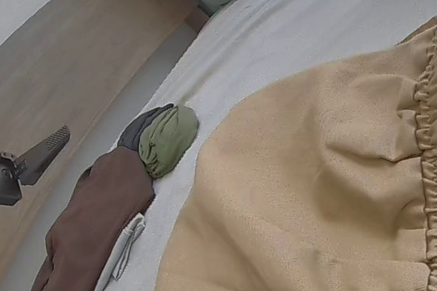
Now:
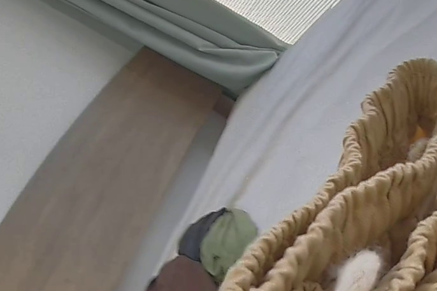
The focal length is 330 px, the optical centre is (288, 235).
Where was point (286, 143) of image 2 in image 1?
[246, 48]
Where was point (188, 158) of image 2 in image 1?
[151, 66]
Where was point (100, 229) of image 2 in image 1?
[48, 122]
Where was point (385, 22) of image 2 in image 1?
out of view
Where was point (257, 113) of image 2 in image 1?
[228, 26]
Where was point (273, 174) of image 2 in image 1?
[226, 75]
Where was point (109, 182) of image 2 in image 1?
[64, 76]
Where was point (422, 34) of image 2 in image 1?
out of view
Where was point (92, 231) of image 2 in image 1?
[39, 123]
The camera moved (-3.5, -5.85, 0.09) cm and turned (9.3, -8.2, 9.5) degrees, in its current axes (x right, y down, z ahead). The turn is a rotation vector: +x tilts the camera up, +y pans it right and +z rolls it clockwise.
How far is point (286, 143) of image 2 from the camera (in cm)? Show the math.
In image 1: (246, 48)
Lens distortion: too large to triangulate
Estimated depth ≈ 56.0 cm
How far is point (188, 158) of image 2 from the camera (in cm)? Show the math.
In image 1: (151, 66)
Lens distortion: too large to triangulate
Estimated depth ≈ 118.0 cm
